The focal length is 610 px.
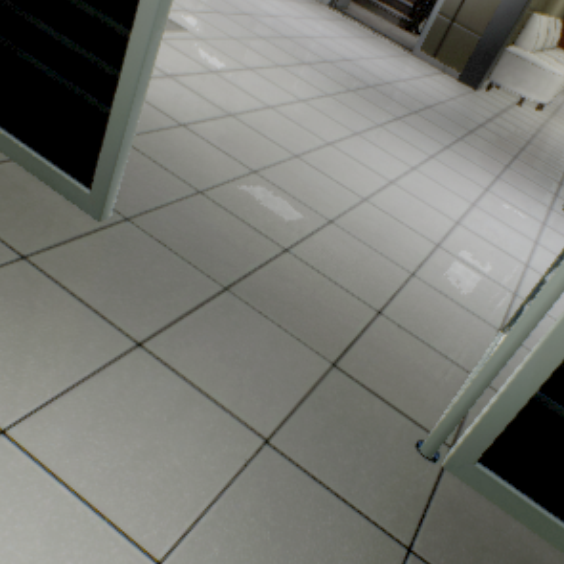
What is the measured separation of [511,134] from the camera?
6.68 metres

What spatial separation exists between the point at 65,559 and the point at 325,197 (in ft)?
7.85

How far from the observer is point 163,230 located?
98.3 inches

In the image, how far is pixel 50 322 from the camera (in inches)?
73.8

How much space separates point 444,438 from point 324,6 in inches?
310

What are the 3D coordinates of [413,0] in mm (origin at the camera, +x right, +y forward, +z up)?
(2245, 10116, 4737)

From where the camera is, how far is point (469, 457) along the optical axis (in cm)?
196

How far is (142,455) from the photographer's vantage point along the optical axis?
1624mm

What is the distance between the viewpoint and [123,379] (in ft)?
5.92

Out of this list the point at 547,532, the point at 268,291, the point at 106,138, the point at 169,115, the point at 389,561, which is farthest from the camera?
the point at 169,115

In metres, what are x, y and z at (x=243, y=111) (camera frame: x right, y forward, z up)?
(-0.23, 3.93, 1.10)

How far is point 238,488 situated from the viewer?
165cm

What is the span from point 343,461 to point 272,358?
1.45 ft

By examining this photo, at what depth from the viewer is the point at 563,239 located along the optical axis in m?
4.43

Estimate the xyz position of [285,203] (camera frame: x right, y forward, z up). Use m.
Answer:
(0.03, 3.12, 0.40)

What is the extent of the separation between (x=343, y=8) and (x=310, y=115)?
17.6ft

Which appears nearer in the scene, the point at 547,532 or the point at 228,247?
the point at 547,532

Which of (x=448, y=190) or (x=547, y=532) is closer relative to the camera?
(x=547, y=532)

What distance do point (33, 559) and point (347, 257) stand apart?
1933 millimetres

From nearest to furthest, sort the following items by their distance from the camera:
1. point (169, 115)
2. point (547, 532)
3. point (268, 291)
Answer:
point (547, 532) < point (268, 291) < point (169, 115)

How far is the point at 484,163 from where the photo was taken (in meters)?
5.27

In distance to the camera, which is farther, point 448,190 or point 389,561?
point 448,190

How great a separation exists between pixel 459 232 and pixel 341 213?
0.91 metres
